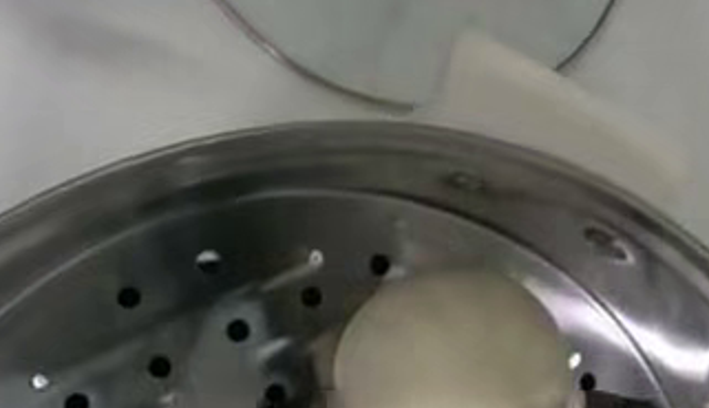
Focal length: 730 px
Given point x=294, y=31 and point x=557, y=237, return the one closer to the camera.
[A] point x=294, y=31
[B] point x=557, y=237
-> [B] point x=557, y=237
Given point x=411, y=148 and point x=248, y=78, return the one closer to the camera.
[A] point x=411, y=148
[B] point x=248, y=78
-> [A] point x=411, y=148
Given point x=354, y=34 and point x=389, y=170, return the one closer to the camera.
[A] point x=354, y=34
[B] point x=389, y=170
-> [B] point x=389, y=170
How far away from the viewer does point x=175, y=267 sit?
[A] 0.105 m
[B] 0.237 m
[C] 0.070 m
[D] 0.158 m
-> [B] 0.237 m
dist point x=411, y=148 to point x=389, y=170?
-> 0.015 m
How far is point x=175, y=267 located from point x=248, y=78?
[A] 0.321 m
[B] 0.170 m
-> [B] 0.170 m
